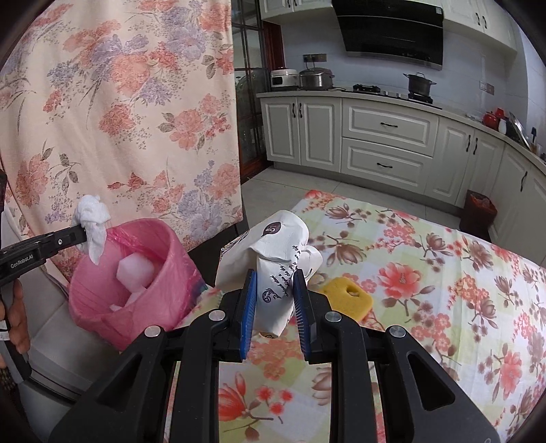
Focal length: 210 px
distance the floral tablecloth near (444, 290) and the crushed paper cup near (273, 252)
Answer:
0.312 meters
How far does the camera sit from the crushed paper cup near (273, 252)?
Answer:
0.121 meters
Find the depth of the floral tablecloth near (444, 290).
Answer:
0.244 meters
Does the gap between the lens and the spot at pixel (439, 142) exceed 2 meters? (Y/N)
Answer:
N
